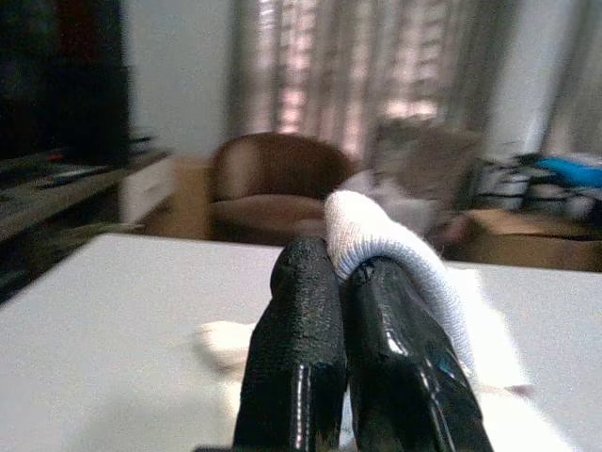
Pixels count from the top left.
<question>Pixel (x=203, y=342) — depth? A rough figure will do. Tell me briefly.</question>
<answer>About 40cm.</answer>
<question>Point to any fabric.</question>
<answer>(x=385, y=241)</answer>
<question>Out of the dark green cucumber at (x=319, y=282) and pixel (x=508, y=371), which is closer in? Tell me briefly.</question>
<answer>I don't see a dark green cucumber.</answer>
